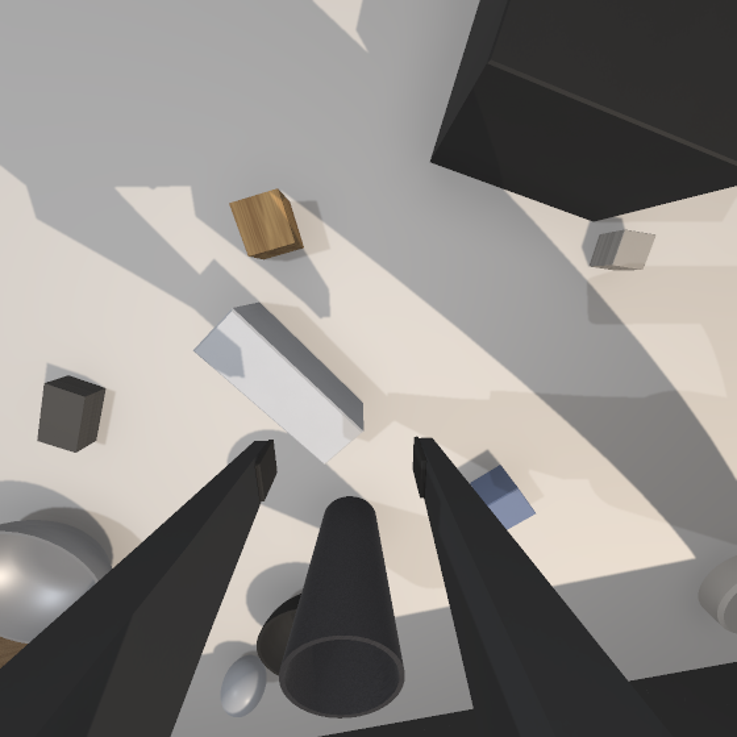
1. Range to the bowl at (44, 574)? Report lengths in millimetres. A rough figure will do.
273 millimetres
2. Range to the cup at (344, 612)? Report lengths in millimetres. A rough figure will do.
161 millimetres
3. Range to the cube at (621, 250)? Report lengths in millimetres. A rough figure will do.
187 millimetres
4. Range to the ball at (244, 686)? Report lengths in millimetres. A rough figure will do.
282 millimetres
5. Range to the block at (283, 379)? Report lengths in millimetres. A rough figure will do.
177 millimetres
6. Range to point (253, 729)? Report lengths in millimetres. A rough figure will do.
353 millimetres
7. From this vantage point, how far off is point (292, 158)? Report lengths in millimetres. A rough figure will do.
186 millimetres
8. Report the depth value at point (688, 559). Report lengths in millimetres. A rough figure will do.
291 millimetres
